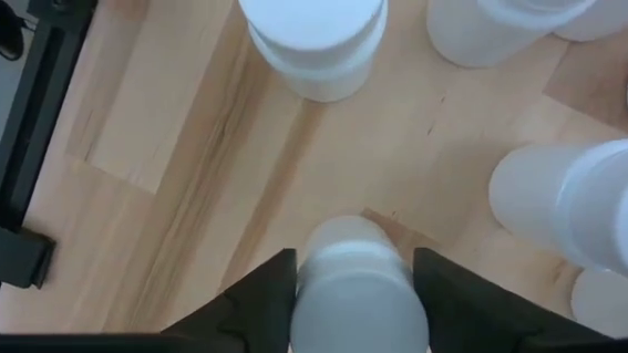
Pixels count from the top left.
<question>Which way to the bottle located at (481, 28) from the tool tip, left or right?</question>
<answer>right</answer>
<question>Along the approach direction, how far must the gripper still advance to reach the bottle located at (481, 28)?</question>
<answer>2.6 cm</answer>
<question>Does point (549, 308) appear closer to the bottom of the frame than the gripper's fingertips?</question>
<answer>yes</answer>
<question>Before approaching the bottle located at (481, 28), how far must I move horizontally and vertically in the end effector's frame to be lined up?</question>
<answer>right by 3.8 cm; up by 6.7 cm</answer>
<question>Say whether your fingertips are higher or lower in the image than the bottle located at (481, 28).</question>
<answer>lower</answer>
